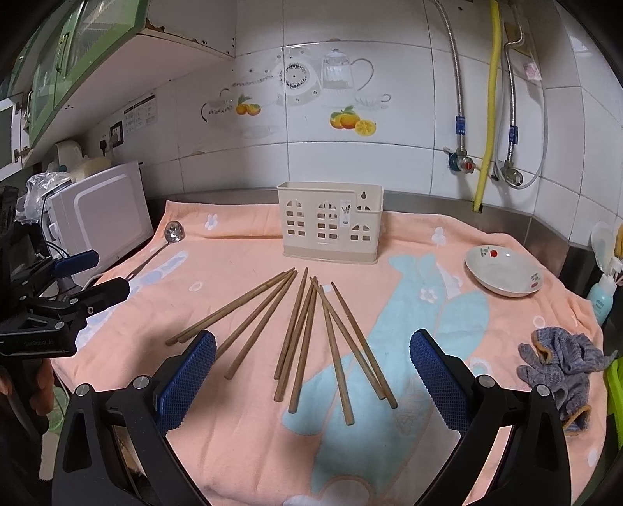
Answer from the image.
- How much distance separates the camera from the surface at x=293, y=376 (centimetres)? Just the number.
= 24.8
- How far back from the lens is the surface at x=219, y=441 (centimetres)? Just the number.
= 17.4
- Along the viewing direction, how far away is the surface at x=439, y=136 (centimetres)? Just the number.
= 41.2
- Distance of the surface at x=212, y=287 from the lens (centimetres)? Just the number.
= 40.1
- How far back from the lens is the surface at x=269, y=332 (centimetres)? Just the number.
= 31.0
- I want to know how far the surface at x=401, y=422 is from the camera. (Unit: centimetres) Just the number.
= 18.8
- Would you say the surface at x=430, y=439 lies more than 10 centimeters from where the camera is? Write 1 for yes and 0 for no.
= 1
